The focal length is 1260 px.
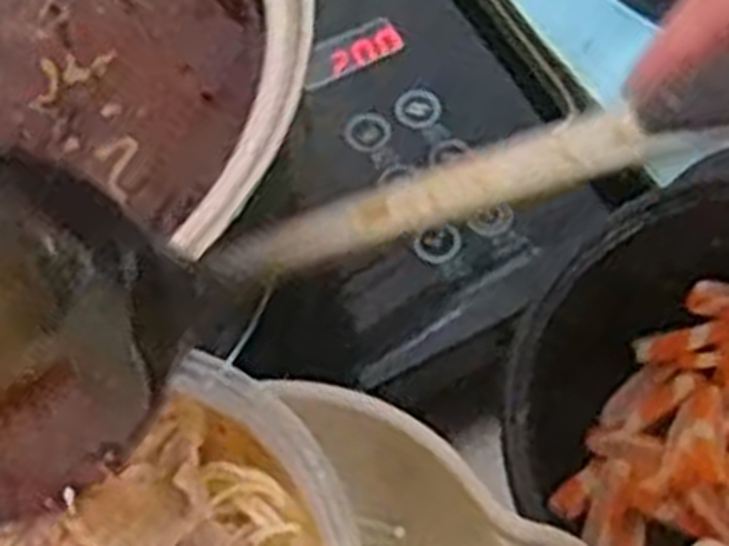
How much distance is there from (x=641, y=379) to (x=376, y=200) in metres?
0.240

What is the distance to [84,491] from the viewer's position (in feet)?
1.069

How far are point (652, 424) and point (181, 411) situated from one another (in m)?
0.213

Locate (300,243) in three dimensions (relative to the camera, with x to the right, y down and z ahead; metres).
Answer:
(-0.014, -0.007, 0.286)

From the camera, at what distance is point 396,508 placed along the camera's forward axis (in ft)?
1.357

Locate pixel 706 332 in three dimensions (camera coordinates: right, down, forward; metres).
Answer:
(0.134, 0.023, 0.488)

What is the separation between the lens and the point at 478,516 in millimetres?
400

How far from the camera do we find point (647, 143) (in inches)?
9.94

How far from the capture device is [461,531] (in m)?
0.404

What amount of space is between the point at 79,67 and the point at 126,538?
0.214 meters

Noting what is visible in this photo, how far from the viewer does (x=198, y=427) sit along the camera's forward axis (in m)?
0.341

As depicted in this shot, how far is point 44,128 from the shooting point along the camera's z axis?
46.5 cm

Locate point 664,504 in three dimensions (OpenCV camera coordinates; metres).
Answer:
(0.110, 0.085, 0.461)

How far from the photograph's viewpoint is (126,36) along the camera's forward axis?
18.74 inches

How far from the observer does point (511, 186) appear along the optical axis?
0.262 m

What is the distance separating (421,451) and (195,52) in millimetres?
175
